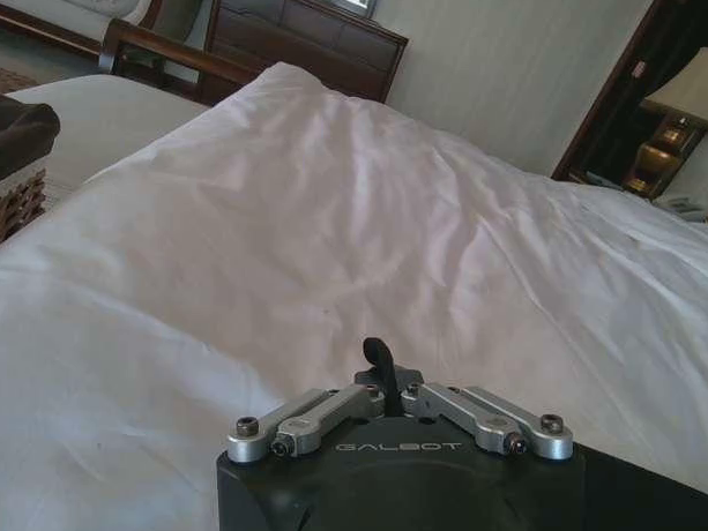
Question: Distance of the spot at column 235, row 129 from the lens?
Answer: 63.0 cm, roughly.

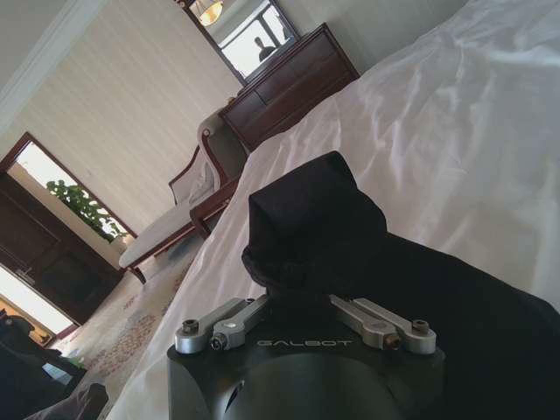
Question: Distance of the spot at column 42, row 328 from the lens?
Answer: 418.6 cm, roughly.

